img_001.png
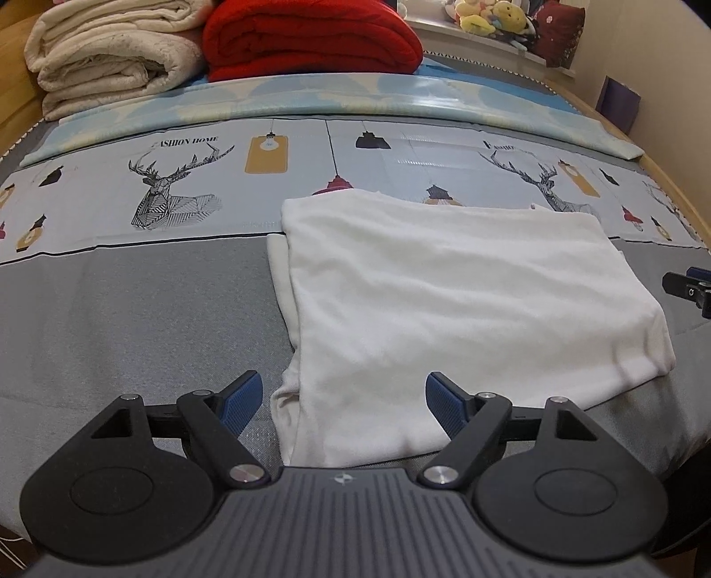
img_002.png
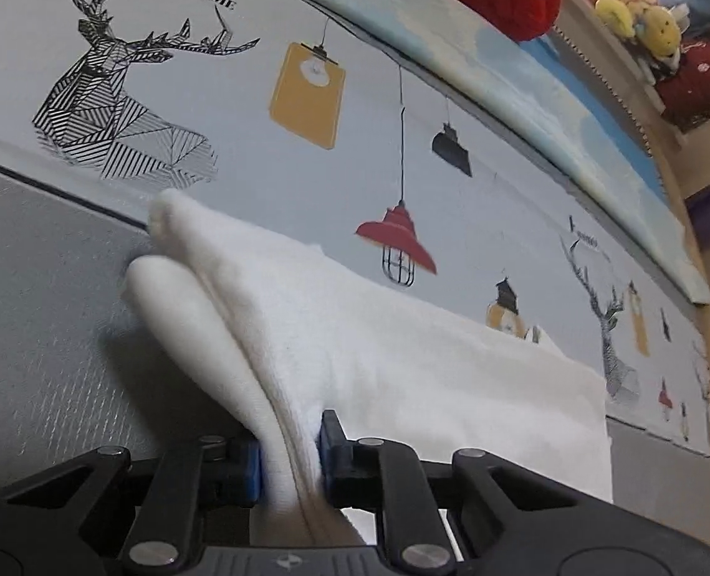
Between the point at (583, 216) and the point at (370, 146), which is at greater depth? the point at (583, 216)
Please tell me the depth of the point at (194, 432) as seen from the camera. 21.6 centimetres
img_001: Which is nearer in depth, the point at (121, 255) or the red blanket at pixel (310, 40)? the point at (121, 255)
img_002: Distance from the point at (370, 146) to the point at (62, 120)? 24.6 centimetres
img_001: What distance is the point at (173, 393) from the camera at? 23.3 centimetres
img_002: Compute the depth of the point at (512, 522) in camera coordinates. 6.8 centimetres
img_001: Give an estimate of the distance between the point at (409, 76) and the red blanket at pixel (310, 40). 27.7 centimetres
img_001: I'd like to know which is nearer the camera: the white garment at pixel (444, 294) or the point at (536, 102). the white garment at pixel (444, 294)
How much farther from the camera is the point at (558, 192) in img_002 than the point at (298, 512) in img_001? 55.2 centimetres
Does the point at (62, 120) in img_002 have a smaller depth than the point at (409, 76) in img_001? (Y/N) Y
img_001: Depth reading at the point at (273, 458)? 21.2 centimetres
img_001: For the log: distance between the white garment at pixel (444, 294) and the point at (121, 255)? 35.4 centimetres
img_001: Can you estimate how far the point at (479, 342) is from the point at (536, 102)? 105.1 centimetres
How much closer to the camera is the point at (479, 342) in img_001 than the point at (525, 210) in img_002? 23.5 centimetres
